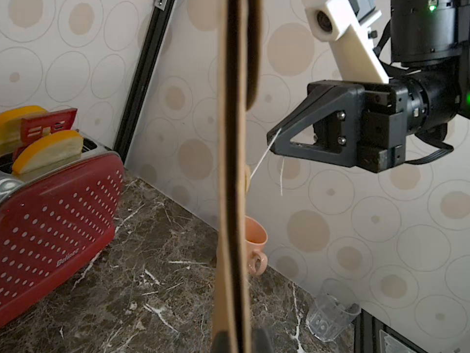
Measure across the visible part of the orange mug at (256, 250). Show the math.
Real size ≈ 11.1 cm
Opposite edges: (254, 219), (259, 274)
Size in pixels = √((259 − 254)² + (274 − 219)²) = 55 px
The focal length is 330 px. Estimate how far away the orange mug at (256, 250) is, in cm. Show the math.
Depth = focal length × real size / size in pixels = 330 × 11.1 / 55 = 66.6 cm
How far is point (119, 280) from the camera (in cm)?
57.1
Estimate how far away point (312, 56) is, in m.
0.714
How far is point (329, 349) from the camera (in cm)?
64.1
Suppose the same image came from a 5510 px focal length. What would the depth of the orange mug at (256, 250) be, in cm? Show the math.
Depth = focal length × real size / size in pixels = 5510 × 11.1 / 55 = 1112.0 cm
